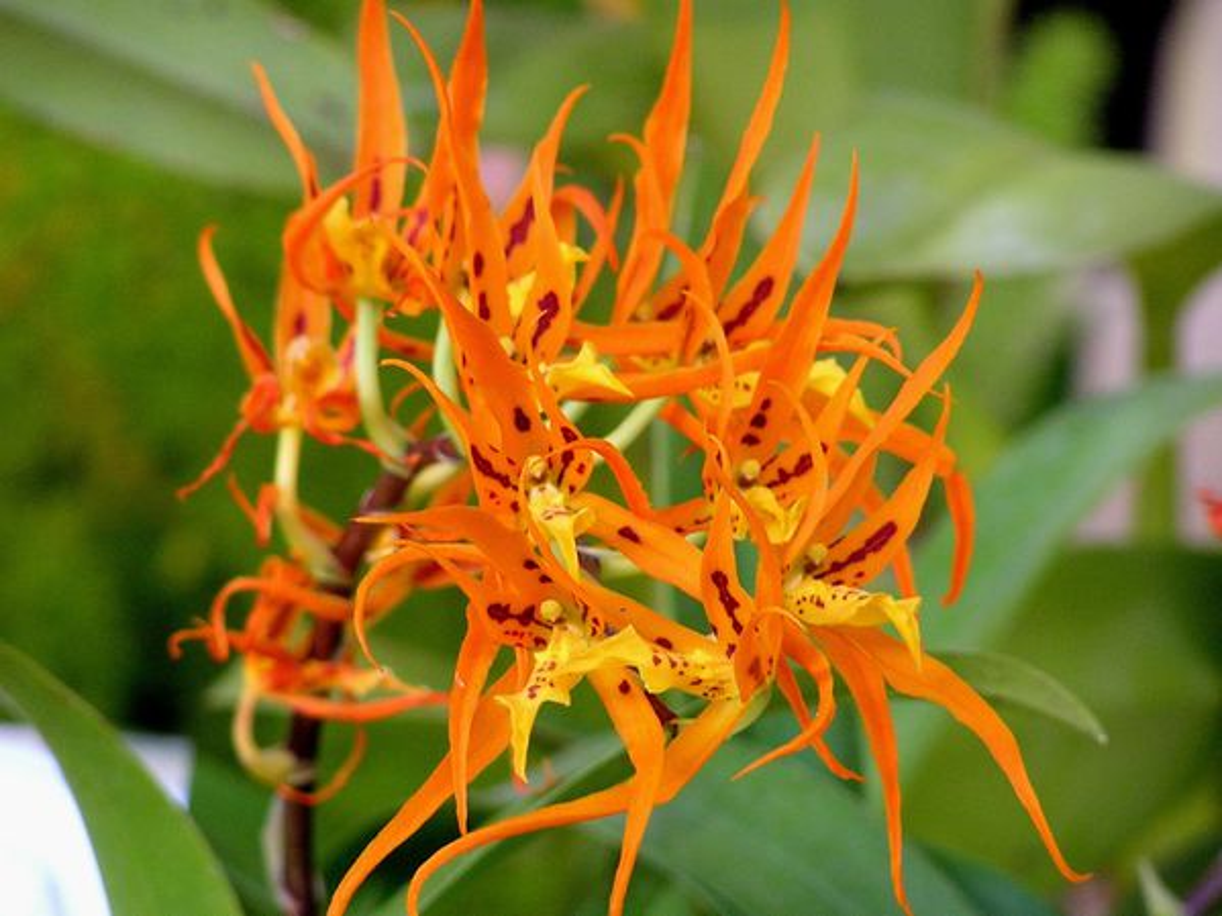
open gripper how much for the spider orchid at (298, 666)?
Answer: 1.7 inches
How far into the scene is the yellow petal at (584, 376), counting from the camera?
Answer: 16.1 inches
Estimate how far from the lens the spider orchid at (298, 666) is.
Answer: 18.4 inches
